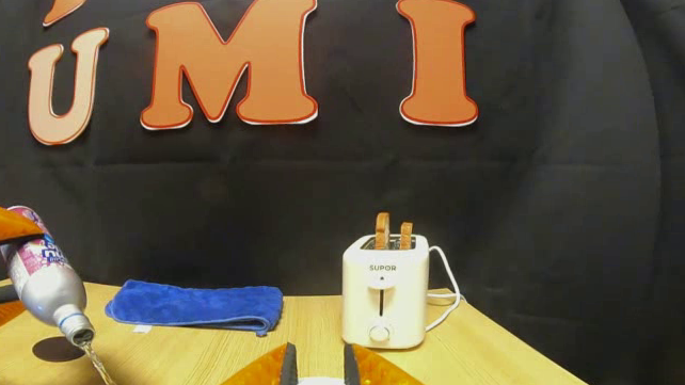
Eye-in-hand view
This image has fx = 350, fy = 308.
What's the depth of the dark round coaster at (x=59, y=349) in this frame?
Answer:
I'd estimate 34.1 cm.
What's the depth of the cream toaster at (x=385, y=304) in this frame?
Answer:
I'd estimate 43.4 cm.
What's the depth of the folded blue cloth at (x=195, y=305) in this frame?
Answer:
I'd estimate 56.2 cm.
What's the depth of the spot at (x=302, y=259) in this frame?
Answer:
I'd estimate 66.3 cm.
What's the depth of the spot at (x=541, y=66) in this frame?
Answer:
I'd estimate 57.9 cm.
